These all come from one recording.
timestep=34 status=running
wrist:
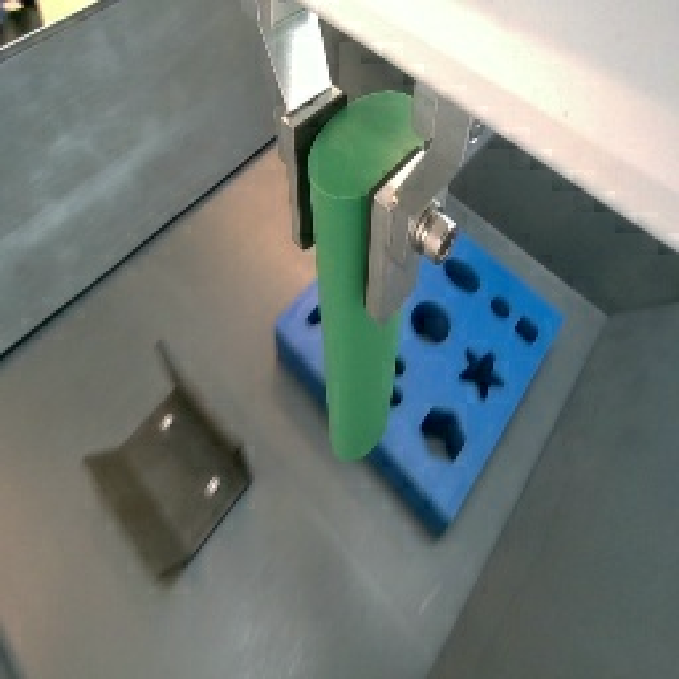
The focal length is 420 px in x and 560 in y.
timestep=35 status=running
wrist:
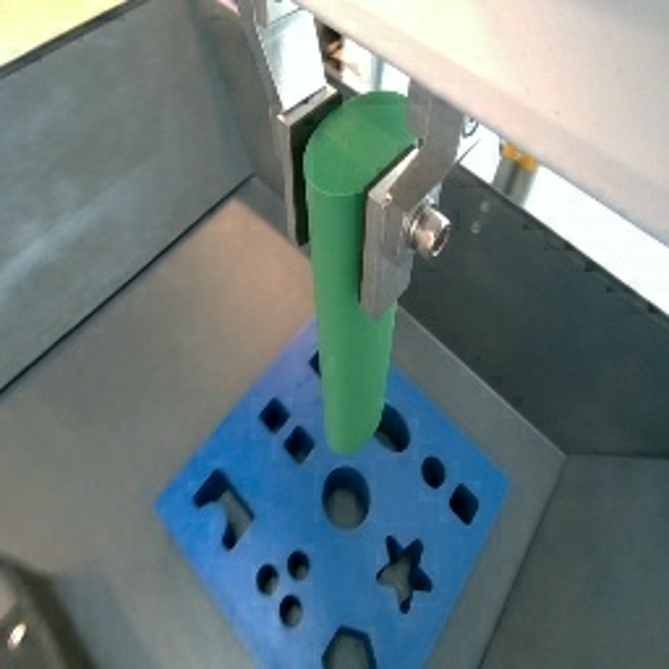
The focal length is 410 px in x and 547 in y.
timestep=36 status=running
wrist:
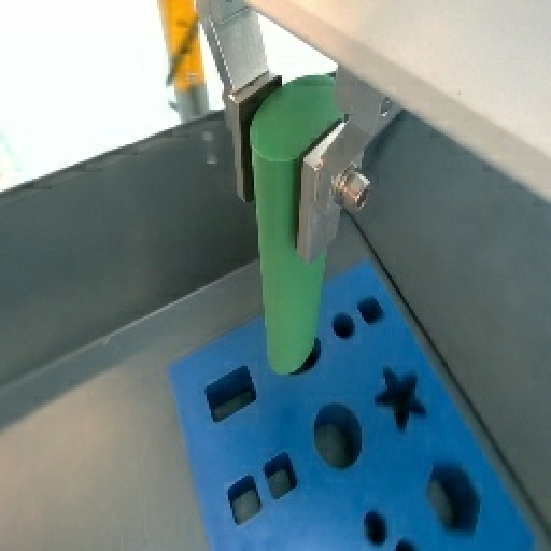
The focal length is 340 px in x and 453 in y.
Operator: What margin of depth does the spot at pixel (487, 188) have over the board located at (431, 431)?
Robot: 5.8 centimeters
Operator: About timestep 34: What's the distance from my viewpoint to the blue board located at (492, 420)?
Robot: 40.2 centimeters
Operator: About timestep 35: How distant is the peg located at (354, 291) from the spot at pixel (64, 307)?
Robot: 45.4 centimeters
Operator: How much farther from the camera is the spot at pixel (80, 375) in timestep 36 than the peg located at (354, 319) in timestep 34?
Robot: 21.1 centimeters
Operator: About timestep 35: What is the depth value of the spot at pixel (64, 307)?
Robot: 47.1 centimeters
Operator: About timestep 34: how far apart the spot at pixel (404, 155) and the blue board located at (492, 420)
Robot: 32.7 centimeters
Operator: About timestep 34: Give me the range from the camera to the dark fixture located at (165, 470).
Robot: 41.7 centimeters
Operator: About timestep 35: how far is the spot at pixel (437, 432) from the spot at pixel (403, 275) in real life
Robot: 28.0 centimeters
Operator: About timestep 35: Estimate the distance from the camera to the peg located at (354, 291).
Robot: 14.6 centimeters
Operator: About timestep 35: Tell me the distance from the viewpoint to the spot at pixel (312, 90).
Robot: 13.5 centimeters
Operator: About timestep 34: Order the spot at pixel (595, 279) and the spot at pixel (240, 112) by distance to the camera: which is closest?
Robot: The spot at pixel (595, 279)
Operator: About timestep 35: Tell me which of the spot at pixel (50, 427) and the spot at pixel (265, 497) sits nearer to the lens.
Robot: The spot at pixel (265, 497)
